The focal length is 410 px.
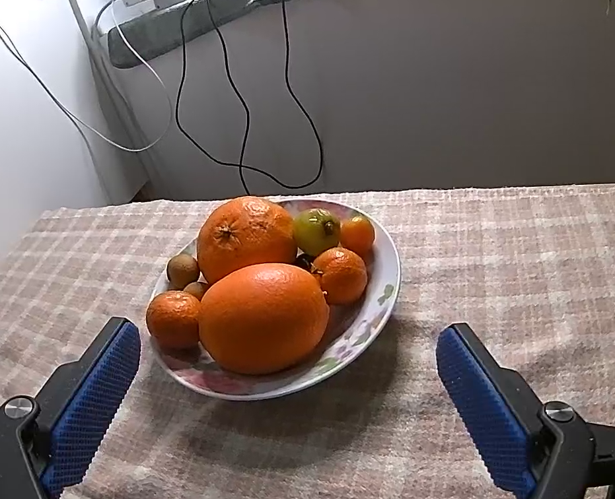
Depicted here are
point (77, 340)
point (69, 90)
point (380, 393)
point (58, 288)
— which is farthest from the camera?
point (69, 90)

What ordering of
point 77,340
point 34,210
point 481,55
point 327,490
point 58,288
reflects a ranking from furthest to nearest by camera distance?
1. point 34,210
2. point 481,55
3. point 58,288
4. point 77,340
5. point 327,490

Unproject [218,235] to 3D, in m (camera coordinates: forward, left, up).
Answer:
(0.273, 0.060, 0.009)

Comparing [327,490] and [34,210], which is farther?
[34,210]

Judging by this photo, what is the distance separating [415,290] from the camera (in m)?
0.28

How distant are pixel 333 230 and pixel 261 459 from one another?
0.15 metres

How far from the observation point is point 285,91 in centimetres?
60.5

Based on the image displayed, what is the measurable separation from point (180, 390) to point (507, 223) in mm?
281

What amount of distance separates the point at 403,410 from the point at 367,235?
117 mm

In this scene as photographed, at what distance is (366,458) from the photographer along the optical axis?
0.661ft

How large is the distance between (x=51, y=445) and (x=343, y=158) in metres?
0.66

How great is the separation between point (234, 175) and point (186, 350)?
0.54 m

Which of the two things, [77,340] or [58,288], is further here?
[58,288]

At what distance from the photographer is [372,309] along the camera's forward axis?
0.806 feet

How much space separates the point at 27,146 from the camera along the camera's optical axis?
521 mm

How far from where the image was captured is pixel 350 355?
218mm

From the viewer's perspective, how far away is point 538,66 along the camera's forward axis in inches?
19.17

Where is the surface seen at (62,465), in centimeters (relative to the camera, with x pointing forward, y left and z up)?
(6.4, 4.9, -4.6)

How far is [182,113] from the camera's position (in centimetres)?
66.9

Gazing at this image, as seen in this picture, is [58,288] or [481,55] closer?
[58,288]

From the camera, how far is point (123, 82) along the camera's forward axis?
66.1cm

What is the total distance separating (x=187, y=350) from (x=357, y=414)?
11.7 centimetres

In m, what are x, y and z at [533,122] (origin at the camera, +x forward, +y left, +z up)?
(0.549, -0.360, 0.192)
